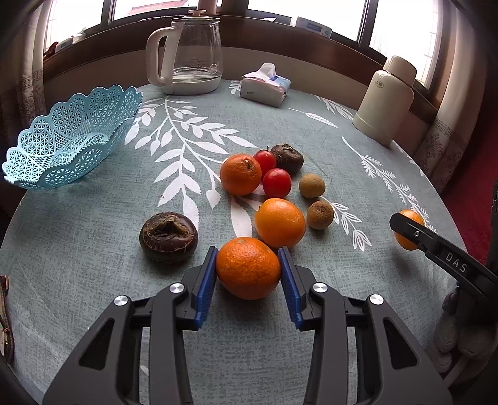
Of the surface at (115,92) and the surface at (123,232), the surface at (123,232) is lower.
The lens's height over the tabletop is 13.2 cm.
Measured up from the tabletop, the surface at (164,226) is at 2.4 cm.
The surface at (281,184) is 1.6 cm above the tabletop.
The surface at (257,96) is 1.7 cm above the tabletop.
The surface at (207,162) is 0.0 cm above the tabletop.
